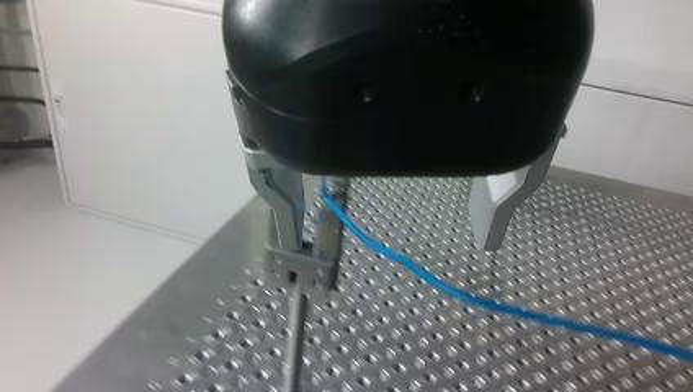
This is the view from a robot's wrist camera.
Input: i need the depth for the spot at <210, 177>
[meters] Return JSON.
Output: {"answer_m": 1.419}
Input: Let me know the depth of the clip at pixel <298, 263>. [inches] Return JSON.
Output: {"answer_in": 8.5}
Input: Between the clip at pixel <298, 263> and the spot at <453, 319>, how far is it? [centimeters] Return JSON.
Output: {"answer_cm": 20.3}
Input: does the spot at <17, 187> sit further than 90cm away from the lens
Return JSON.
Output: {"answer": true}
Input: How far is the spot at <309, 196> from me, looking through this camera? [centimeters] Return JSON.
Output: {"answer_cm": 52.3}
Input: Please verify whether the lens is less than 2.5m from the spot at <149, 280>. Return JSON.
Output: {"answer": true}
